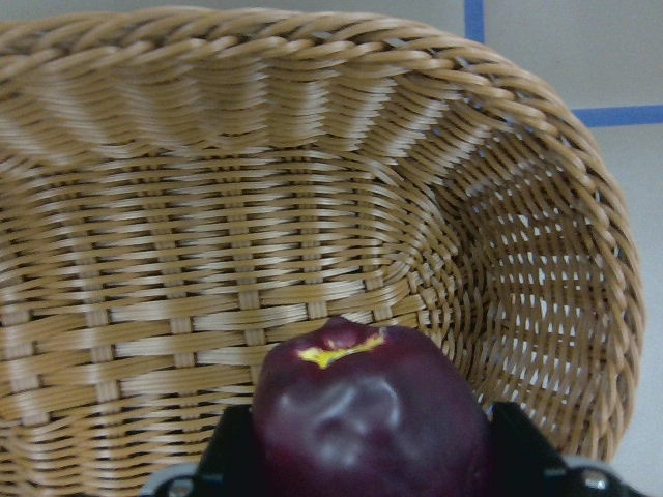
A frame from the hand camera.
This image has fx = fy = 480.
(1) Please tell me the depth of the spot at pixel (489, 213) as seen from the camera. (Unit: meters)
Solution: 0.226 meters from the camera.
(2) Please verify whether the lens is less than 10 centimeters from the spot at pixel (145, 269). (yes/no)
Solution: No.
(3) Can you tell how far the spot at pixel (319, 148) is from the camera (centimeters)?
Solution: The camera is 22.0 centimeters from the spot at pixel (319, 148).
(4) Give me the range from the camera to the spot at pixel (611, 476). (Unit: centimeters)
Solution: The depth is 10.4 centimeters.
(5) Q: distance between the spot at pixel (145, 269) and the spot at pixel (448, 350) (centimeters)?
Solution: They're about 15.0 centimeters apart.
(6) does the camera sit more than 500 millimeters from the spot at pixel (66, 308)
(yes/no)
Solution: No.
